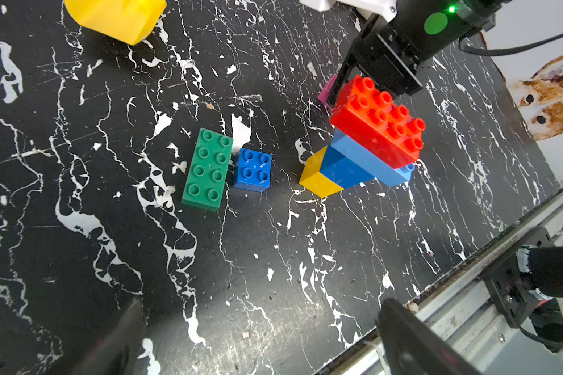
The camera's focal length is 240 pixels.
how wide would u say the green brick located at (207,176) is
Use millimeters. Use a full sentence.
The breadth of the green brick located at (207,176) is about 31 mm.
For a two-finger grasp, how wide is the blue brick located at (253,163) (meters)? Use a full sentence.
The estimated width of the blue brick located at (253,163) is 0.033 m.
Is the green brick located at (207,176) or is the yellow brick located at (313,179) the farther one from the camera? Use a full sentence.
Between the green brick located at (207,176) and the yellow brick located at (313,179), the greater distance from the camera belongs to the yellow brick.
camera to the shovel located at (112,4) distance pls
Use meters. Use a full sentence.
The shovel located at (112,4) lies at roughly 0.230 m from the camera.
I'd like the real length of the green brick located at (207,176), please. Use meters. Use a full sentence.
Tip to tip, the green brick located at (207,176) measures about 0.064 m.
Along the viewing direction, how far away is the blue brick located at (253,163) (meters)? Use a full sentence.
The camera sees the blue brick located at (253,163) at a depth of 0.227 m.
